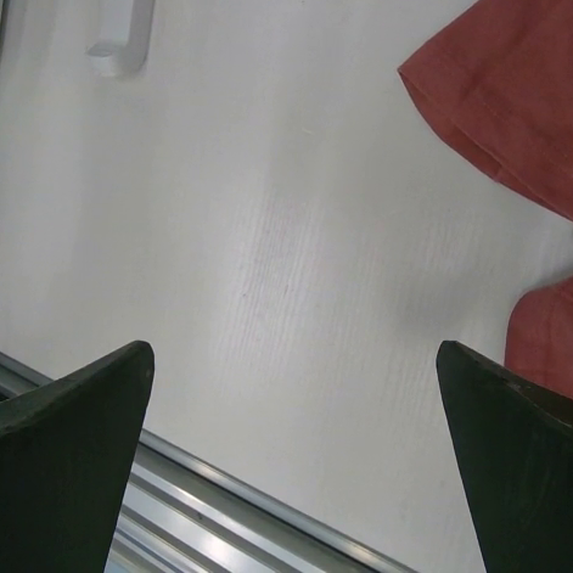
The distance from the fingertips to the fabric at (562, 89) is 0.18 metres.
